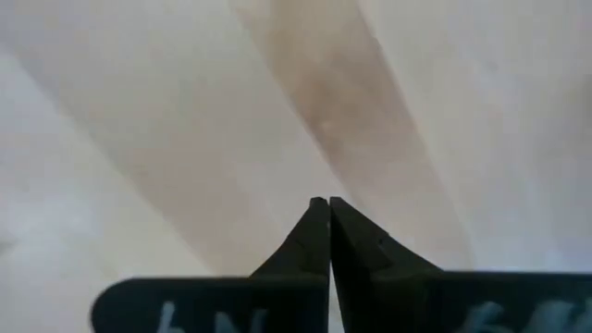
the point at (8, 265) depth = 16.0 cm
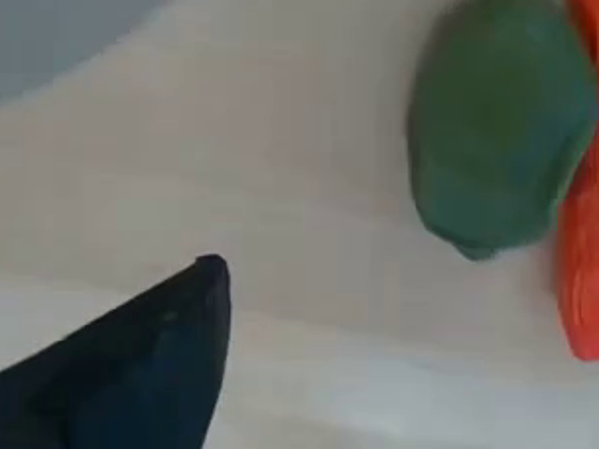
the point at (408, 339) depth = 22.5 cm
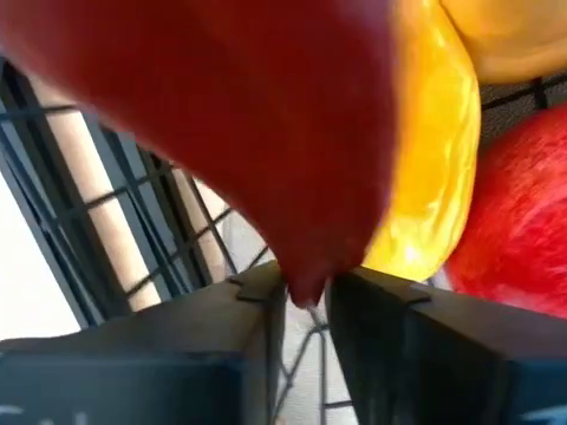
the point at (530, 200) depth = 9.2 cm
